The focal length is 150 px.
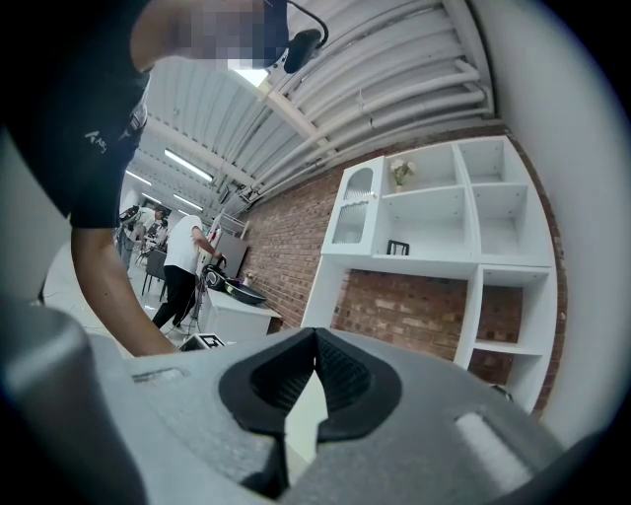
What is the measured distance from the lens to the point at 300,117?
4.567 feet

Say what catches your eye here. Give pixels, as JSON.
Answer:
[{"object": "person", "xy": [182, 261]}]

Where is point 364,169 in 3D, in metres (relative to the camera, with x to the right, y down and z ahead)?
(0.304, -0.531, 0.852)

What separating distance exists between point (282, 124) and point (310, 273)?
1952 mm

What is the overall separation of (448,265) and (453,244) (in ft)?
0.842

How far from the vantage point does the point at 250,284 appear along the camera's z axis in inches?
74.69

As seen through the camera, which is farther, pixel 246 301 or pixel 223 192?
pixel 223 192

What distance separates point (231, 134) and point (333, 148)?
5.867ft

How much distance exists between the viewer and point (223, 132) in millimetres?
1813

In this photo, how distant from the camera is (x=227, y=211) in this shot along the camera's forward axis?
4.153 metres

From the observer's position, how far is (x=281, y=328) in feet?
4.181

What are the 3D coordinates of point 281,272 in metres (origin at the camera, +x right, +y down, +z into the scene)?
(-0.378, 0.217, 1.593)

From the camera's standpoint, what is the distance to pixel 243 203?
3.359m

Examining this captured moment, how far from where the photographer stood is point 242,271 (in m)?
2.363

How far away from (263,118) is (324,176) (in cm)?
118.3

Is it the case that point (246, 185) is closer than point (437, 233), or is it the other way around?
point (437, 233)

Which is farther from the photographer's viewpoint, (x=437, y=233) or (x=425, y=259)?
(x=437, y=233)

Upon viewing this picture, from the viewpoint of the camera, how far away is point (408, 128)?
97.9cm
